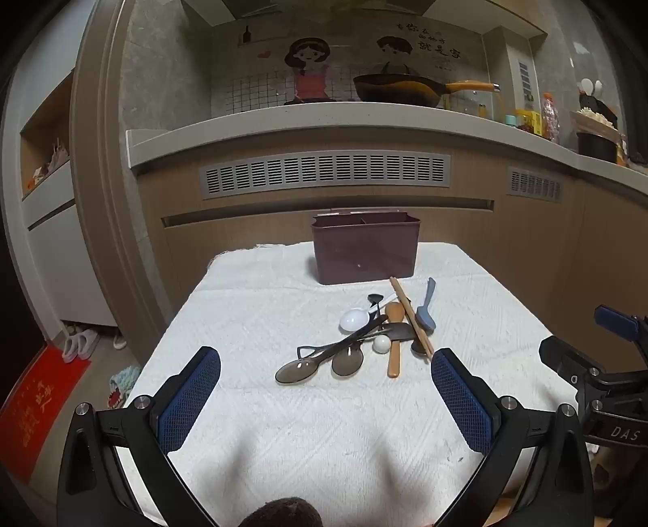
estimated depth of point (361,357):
10.8in
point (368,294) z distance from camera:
15.9in
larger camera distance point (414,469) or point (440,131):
Point (440,131)
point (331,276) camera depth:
17.0in
